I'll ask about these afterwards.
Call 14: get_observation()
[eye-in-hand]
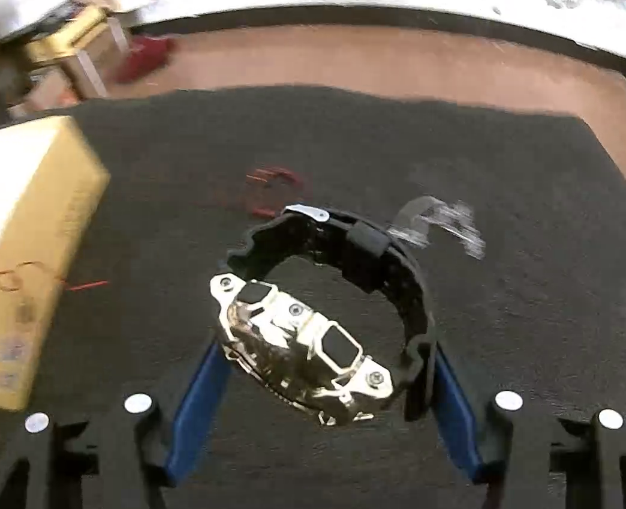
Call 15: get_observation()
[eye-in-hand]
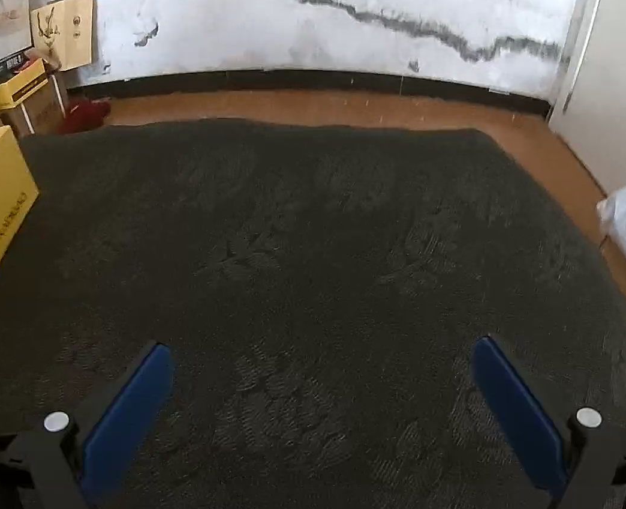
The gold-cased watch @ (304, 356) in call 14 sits 3.3 in from the camera.
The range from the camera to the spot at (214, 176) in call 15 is 16.1 in.
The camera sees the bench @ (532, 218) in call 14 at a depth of 12.8 in.
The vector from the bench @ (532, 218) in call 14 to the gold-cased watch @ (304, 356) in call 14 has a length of 13.2 in.
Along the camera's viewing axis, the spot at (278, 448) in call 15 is 8.7 in out.
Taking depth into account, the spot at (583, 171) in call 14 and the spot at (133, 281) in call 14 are 20.5 in apart.
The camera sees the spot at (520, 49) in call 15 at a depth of 52.4 in.
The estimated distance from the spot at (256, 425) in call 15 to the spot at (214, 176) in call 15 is 11.1 in.
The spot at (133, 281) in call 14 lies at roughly 13.2 in from the camera.
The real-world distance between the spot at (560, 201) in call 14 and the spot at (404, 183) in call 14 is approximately 7.1 in.
